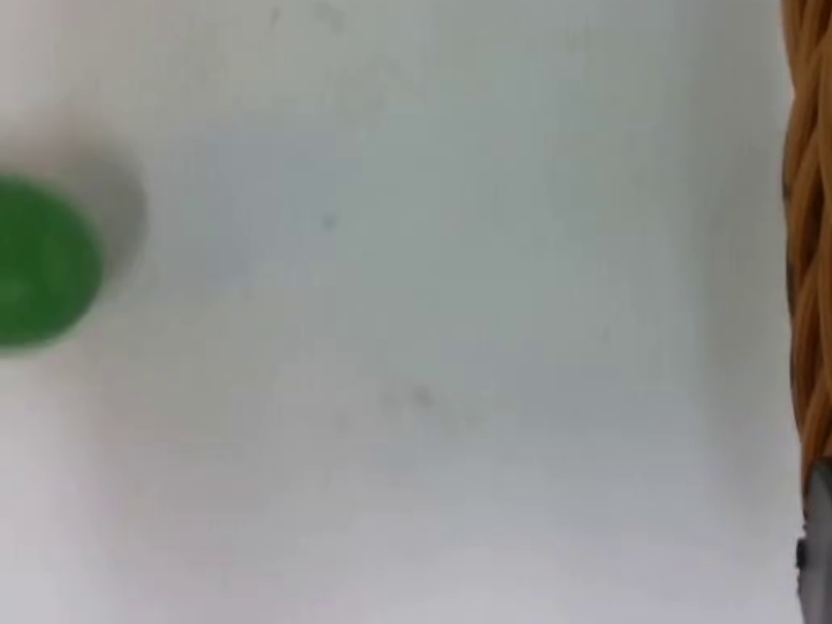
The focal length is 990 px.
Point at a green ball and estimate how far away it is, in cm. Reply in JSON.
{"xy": [51, 255], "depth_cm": 22.8}
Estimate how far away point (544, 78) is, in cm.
31.0
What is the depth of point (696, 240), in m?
0.33
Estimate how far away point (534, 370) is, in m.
0.31
